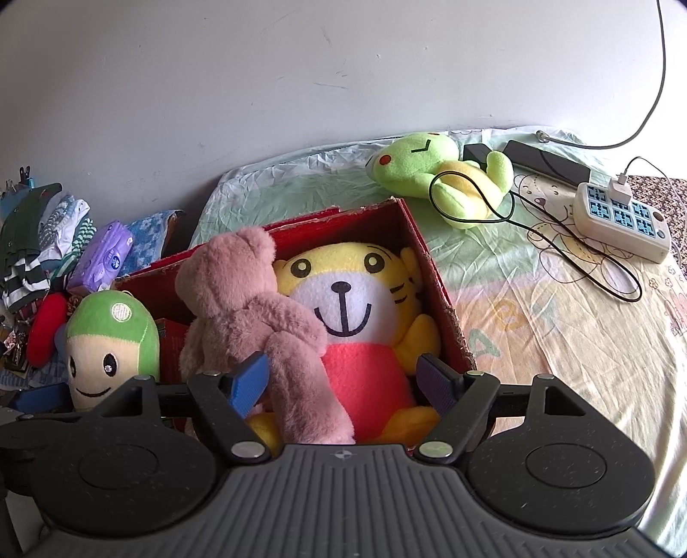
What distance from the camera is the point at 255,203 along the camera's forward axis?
1.693 ft

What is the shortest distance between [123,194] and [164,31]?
419 mm

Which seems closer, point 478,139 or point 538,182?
point 538,182

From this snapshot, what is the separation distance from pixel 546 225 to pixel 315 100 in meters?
0.435

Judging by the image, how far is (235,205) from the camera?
1.726ft

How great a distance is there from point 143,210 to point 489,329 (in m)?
0.788

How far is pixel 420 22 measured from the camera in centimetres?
39.5

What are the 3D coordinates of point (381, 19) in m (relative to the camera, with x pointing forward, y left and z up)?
(0.395, -0.060, 0.422)

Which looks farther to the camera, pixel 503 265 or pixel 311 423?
pixel 503 265

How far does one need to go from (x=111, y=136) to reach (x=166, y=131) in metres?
0.147

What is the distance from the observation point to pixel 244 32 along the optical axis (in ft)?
1.312

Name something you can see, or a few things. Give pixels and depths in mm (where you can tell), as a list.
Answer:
- yellow tiger plush [357,309]: 210 mm
- green frog plush [436,168]
- pink teddy bear [253,309]: 183 mm
- white power strip [623,219]
- red cardboard box [434,275]: 202 mm
- black cable [573,259]

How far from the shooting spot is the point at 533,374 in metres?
0.265

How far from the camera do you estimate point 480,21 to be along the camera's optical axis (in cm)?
37.9

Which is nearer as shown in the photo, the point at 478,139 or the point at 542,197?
the point at 542,197

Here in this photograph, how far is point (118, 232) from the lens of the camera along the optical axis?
501 mm

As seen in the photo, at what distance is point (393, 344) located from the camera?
0.215 metres

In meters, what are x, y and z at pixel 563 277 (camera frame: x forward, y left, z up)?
(0.322, -0.262, 0.000)
